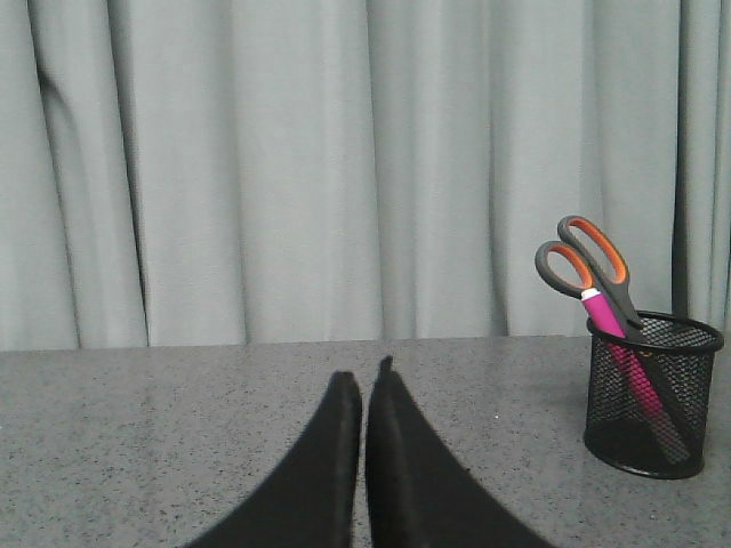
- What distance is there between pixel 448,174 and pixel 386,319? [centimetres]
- 18.8 cm.
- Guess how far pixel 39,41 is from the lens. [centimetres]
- 57.4 cm.
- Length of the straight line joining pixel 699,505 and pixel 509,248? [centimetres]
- 35.7 cm.
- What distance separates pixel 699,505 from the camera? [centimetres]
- 36.5 cm.
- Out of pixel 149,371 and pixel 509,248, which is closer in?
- Pixel 149,371.
